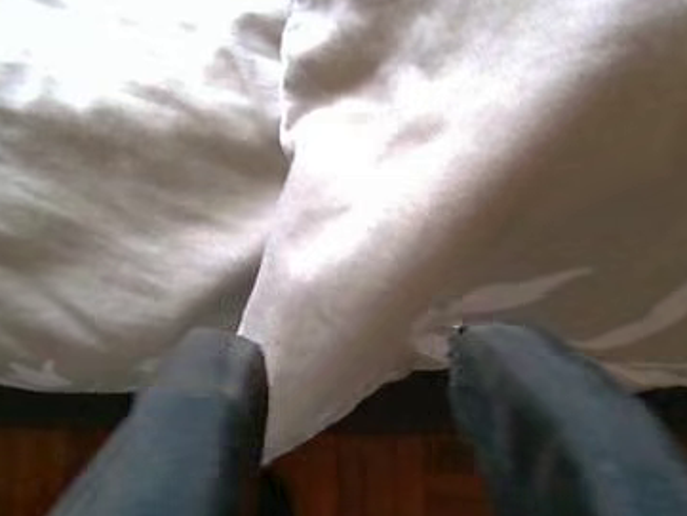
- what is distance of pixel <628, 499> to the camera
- 6 centimetres
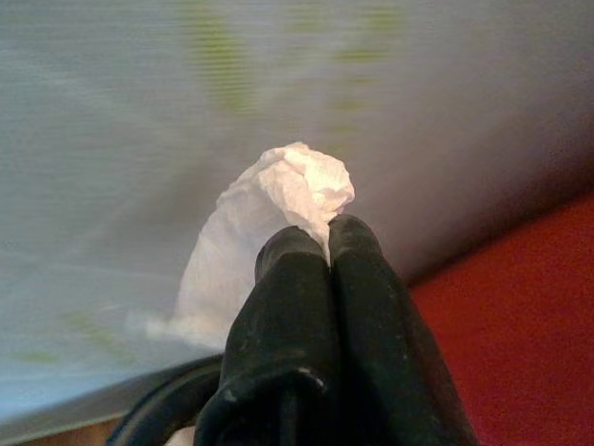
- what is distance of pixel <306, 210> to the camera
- 9 centimetres
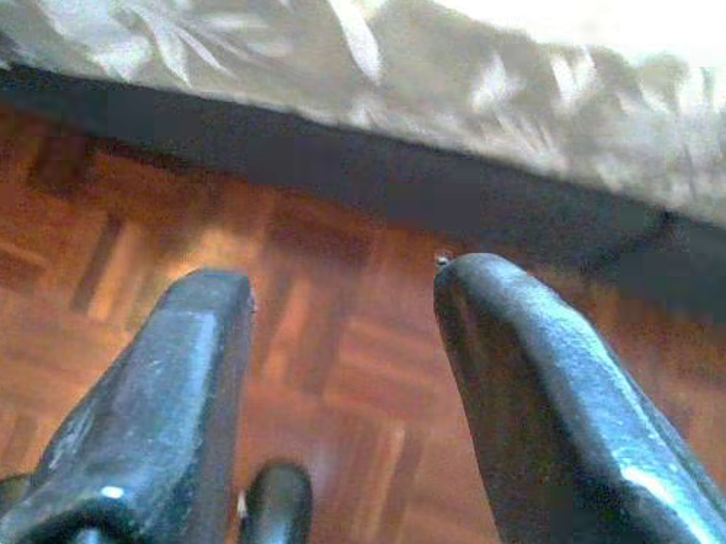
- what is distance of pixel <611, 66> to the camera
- 36 centimetres
